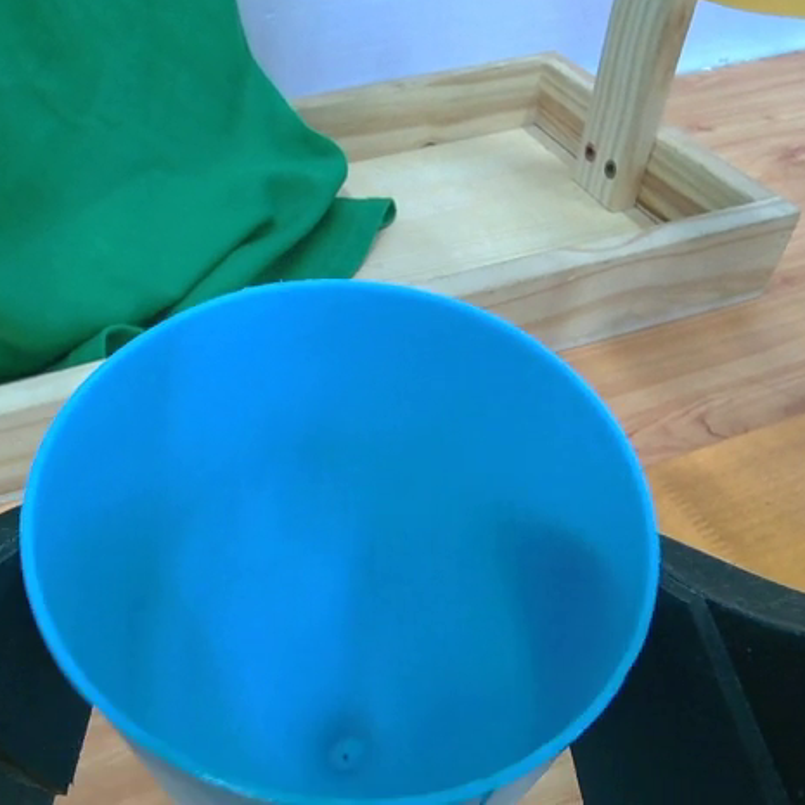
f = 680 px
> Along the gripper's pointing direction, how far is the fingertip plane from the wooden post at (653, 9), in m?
0.296
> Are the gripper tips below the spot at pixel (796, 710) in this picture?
no
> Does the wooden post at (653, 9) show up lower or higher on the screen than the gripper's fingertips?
higher
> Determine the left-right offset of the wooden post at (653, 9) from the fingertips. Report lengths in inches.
6.3 to the right
